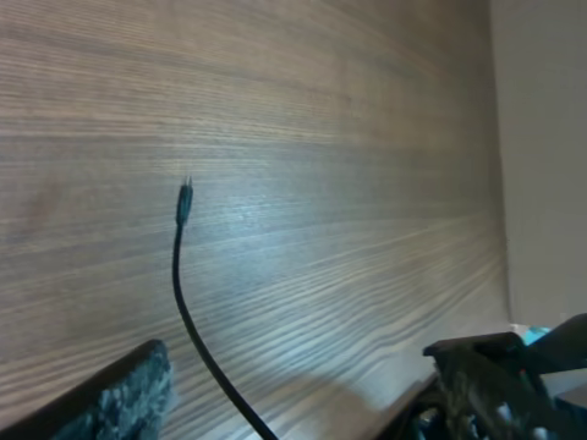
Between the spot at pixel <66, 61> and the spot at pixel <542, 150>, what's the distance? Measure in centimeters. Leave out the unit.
85.6
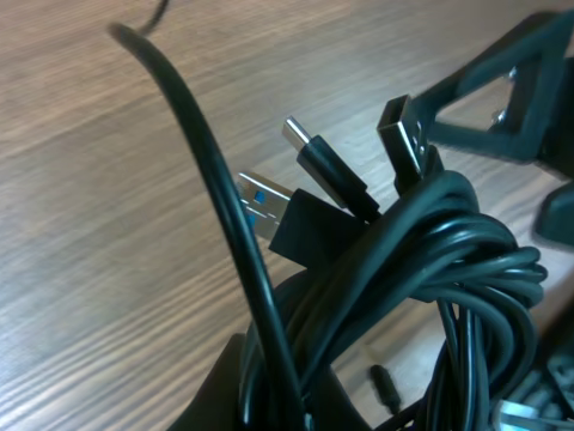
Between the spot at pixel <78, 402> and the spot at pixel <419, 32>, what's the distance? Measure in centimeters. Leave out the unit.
40.7
